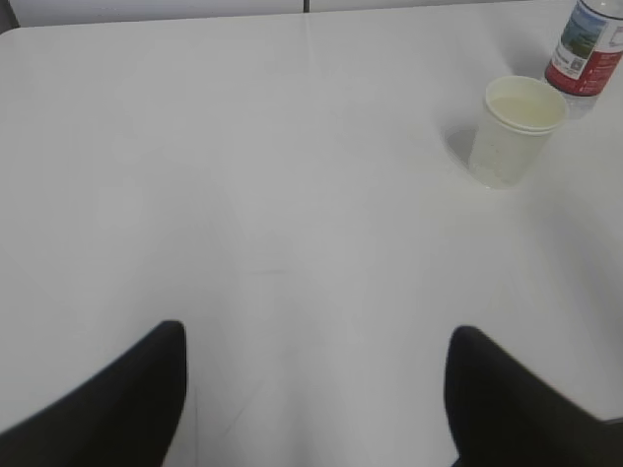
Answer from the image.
The surface at 92,65 and the bottle @ 592,47: distance, in cm? Leave out the unit.
Answer:
53.7
Which one's further back, the surface at 457,145 or the cup @ 518,129?
Answer:
surface at 457,145
is the bottle @ 592,47 more distant from the lens than the surface at 270,115
Answer:
no
What is the distance between the camera and the surface at 384,49, in cm? Leave out the unit.
Answer:
61.4
Next, the distance between the surface at 405,125 and the cup @ 518,129. (Unit: cm) Leave out the unit.
Answer:
14.3
How far does the surface at 457,145 sit from the surface at 469,413, in cm? Leave out the unit.
Answer:
43.4
